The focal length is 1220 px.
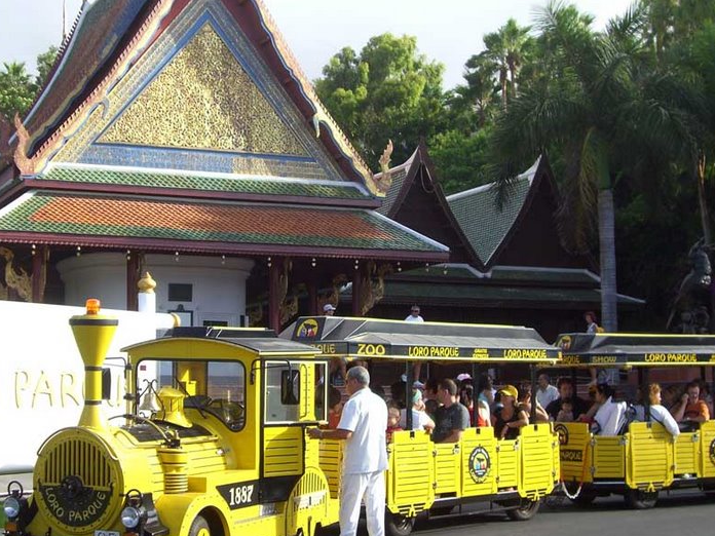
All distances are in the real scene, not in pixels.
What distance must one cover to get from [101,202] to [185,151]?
232cm

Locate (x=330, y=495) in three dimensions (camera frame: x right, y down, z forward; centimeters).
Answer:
(-26, 214, 1156)

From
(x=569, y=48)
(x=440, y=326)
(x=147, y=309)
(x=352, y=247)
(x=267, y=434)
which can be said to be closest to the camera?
(x=267, y=434)

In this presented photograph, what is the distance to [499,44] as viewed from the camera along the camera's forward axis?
191 ft

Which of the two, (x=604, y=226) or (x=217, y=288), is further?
(x=604, y=226)

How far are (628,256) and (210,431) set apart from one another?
102 feet

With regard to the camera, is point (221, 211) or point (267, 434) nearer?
point (267, 434)

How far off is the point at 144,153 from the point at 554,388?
1050 cm

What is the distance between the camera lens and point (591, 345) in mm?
15082

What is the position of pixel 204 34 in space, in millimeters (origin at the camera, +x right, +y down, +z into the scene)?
(-3164, -4846, 25126)

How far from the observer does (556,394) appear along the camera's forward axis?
17077mm

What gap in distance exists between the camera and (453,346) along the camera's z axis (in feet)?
42.4

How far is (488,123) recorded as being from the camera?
183 ft

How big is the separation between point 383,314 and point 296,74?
9.30 meters

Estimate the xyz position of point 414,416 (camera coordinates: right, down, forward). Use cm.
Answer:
(60, 156, 1284)

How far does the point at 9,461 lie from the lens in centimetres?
1325

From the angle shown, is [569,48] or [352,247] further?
[569,48]

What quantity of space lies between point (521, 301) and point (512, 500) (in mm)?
20097

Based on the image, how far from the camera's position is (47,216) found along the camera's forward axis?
21849 millimetres

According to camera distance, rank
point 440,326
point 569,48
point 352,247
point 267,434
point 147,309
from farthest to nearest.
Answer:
1. point 569,48
2. point 352,247
3. point 147,309
4. point 440,326
5. point 267,434

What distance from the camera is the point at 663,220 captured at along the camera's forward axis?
38.2 meters

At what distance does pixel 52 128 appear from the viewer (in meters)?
24.0

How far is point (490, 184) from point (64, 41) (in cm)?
1235
